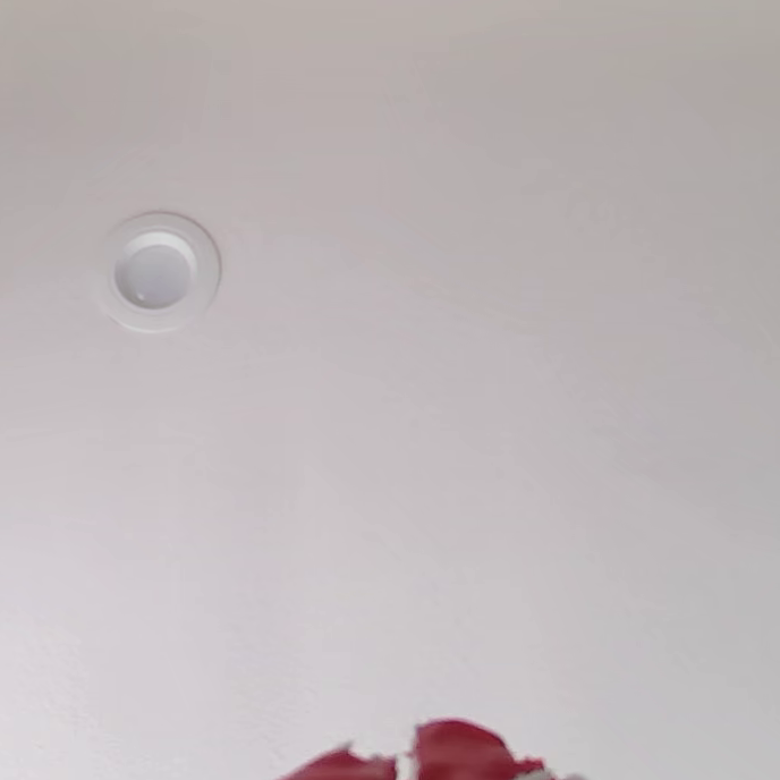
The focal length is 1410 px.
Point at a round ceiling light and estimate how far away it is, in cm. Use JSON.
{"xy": [159, 278], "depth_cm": 54.6}
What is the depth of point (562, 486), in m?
0.52
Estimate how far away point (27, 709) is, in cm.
51.7
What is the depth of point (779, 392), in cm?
51.8
